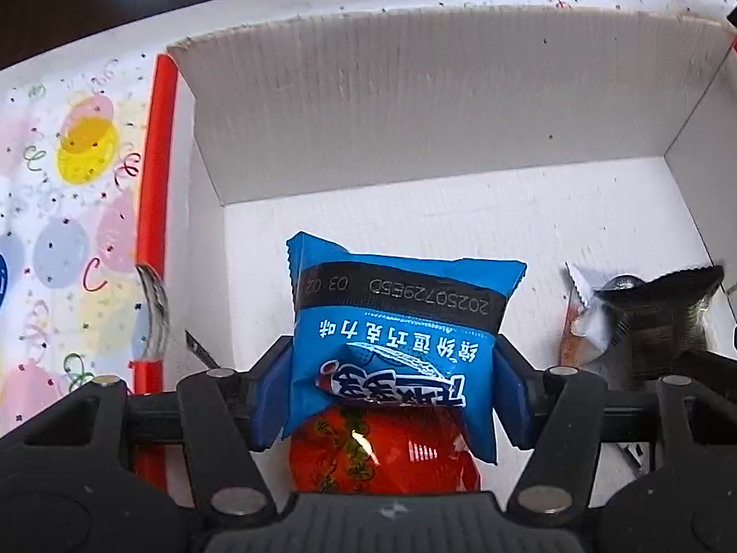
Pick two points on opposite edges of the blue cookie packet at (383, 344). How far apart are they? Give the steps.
True span ≈ 5.2 cm
Endpoints: (294, 332), (492, 360)
Apparent span = sqrt((492 - 294)^2 + (360 - 332)^2) = 200 px
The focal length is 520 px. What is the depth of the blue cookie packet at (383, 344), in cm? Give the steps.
Distance = focal length * true span / apparent span = 520 * 5.2 / 200 = 13.5 cm
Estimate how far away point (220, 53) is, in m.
0.188
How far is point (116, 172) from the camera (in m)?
0.274
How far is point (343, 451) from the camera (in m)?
0.150
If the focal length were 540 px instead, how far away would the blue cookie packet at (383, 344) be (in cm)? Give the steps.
Distance = focal length * true span / apparent span = 540 * 5.2 / 200 = 14.0 cm
